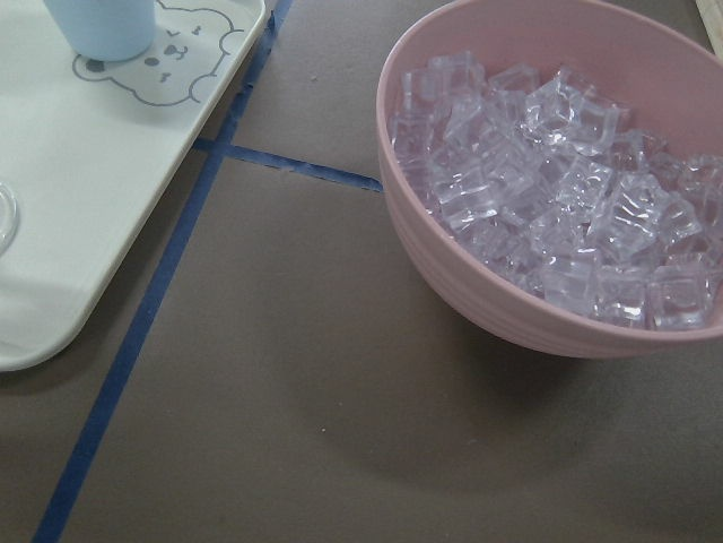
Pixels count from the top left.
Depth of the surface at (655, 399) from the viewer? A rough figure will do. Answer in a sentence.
The surface at (655, 399) lies at roughly 28 centimetres from the camera.
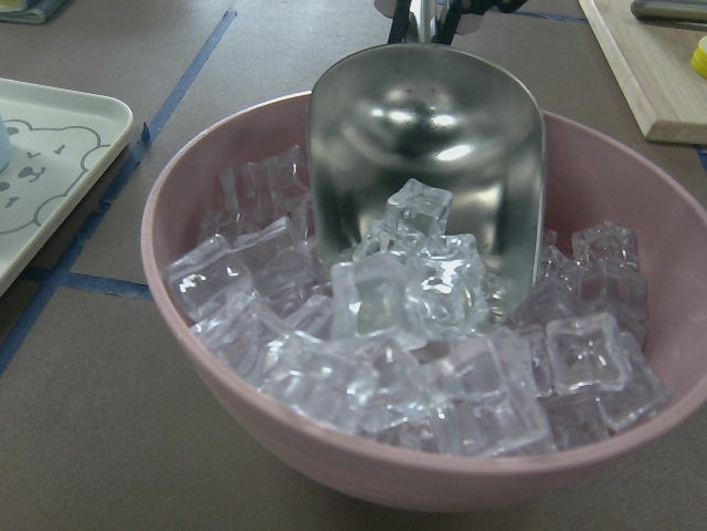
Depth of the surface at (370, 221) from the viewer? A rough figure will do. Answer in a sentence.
The surface at (370, 221) lies at roughly 21 centimetres from the camera.
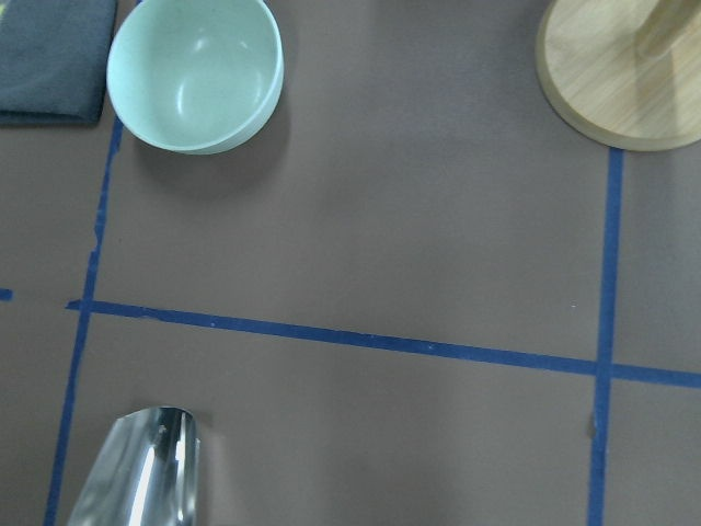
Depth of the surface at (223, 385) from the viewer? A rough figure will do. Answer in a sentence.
The surface at (223, 385) lies at roughly 39 centimetres from the camera.
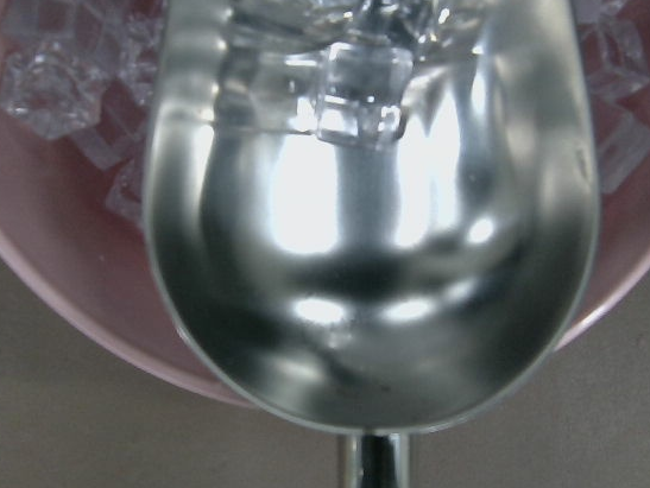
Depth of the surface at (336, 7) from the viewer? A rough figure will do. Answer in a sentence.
The surface at (336, 7) lies at roughly 14 centimetres from the camera.
